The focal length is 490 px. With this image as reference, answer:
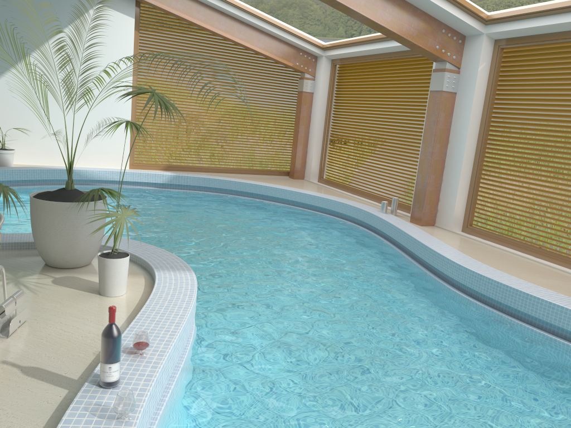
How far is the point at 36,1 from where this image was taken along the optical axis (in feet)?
32.1

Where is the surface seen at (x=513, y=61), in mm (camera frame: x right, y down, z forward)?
(3450, -2305, 7472)

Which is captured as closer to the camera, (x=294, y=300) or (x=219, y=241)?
(x=294, y=300)

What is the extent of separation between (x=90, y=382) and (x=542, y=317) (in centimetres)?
416

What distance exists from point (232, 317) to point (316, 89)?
8.80m

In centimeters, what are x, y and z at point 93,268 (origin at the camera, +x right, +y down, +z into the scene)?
(-178, 51, 458)

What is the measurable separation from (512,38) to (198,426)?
6.90 meters

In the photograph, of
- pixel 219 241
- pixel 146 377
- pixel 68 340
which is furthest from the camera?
pixel 219 241

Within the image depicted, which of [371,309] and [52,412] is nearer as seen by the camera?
[52,412]

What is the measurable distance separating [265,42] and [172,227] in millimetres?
5946

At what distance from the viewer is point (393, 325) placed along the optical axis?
15.2 ft

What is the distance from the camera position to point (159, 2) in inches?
410

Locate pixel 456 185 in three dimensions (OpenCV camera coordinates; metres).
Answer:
(2.72, -0.45, 7.88)

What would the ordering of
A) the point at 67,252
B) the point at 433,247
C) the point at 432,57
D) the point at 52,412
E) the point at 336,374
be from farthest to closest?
the point at 432,57
the point at 433,247
the point at 67,252
the point at 336,374
the point at 52,412

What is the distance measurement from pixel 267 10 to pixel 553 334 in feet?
50.5

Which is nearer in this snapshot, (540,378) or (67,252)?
(540,378)

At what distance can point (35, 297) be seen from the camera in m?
3.83

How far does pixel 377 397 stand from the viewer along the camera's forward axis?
3.39 metres

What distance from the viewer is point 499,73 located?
7.75m

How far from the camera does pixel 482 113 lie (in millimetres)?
7694

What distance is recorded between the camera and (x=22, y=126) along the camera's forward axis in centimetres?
1017

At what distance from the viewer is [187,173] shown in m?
11.7

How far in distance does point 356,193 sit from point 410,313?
6105mm
